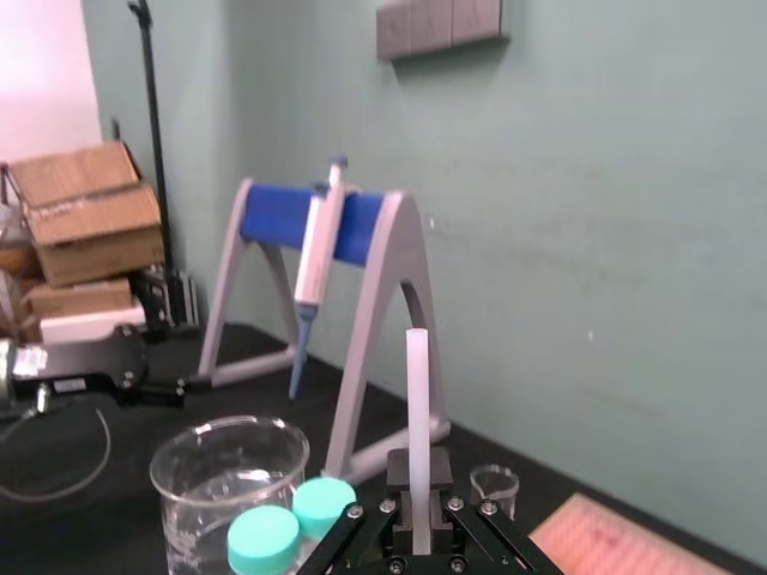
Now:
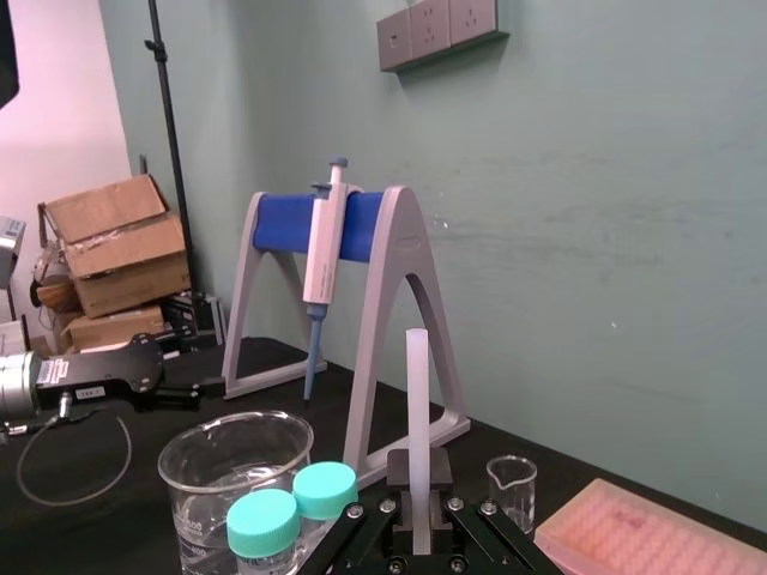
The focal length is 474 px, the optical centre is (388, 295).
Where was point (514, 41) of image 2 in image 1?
[516, 45]
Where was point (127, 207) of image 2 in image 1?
[98, 175]
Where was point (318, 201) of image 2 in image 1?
[315, 200]
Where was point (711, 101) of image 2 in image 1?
[702, 127]
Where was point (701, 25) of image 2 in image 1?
[700, 52]
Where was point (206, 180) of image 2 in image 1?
[184, 152]
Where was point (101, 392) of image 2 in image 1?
[81, 385]
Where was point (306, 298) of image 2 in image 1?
[297, 297]
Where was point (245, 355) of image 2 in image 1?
[224, 342]
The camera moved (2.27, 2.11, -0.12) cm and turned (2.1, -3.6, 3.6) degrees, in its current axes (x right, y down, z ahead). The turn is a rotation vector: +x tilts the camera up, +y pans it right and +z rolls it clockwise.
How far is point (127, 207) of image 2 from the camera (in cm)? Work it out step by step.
Match in image 1: (98, 175)
Lens distortion: small
Without the rotation = (98, 175) rotated by (-2.1, 3.6, -3.6) degrees = (133, 214)
Shift in y = 214 - 207 = 7 px, too small to triangulate
Estimated depth: about 171.3 cm
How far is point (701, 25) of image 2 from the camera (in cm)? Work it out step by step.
Match in image 1: (700, 52)
Lens distortion: small
Without the rotation = (700, 52) rotated by (-2.1, 3.6, -3.6) degrees = (722, 43)
Shift in x = 722 - 701 = 21 px
Pixels from centre = 722 - 388 = 334 px
Depth = (focal length * move right - pixels from centre * move ahead) / shift = (474 * 2.27 - 334 * (-0.12)) / 21 = (1075.98 - (-40.08)) / 21 = 1116.06 / 21 = 53.1 cm
